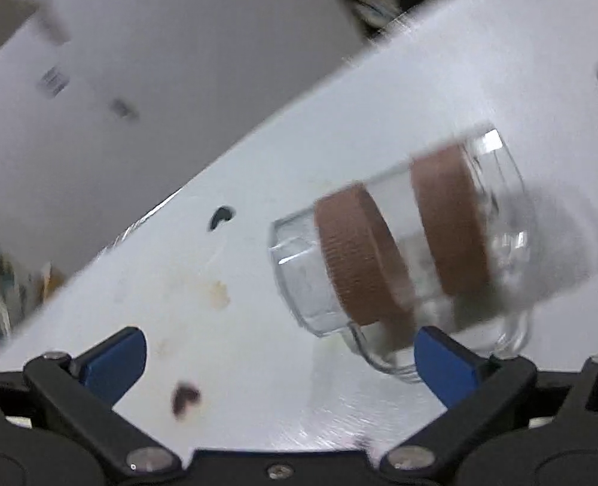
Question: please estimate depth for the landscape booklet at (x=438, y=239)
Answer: Can't see any landscape booklet.

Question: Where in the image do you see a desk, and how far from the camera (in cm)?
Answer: (x=424, y=93), 34.0cm

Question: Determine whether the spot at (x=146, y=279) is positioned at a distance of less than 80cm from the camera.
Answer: Yes.

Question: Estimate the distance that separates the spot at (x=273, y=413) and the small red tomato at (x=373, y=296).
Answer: Not in view.

